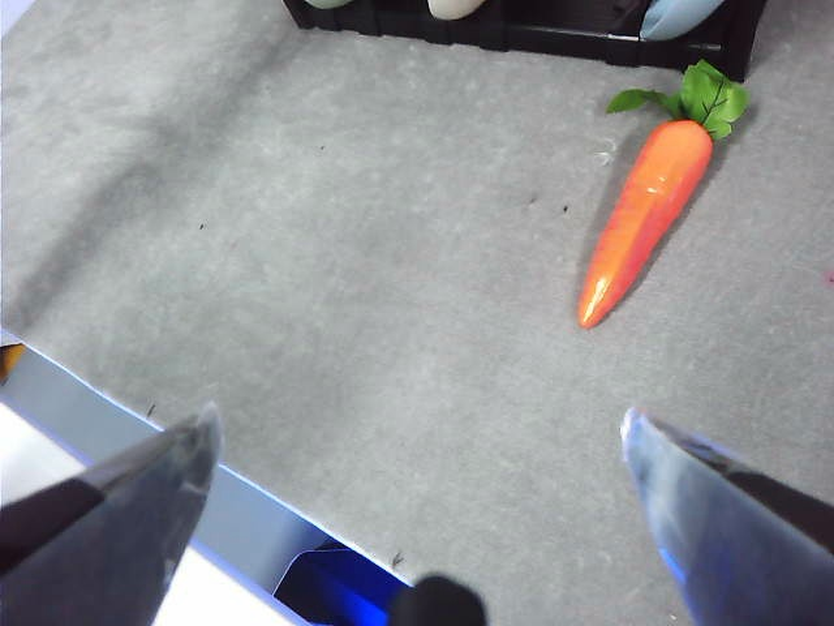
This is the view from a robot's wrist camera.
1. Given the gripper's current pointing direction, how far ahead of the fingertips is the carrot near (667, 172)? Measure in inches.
9.5 inches
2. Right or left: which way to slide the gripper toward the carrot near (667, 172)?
Right
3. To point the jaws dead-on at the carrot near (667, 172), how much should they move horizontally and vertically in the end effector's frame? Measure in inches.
5.6 inches right, 0.9 inches up
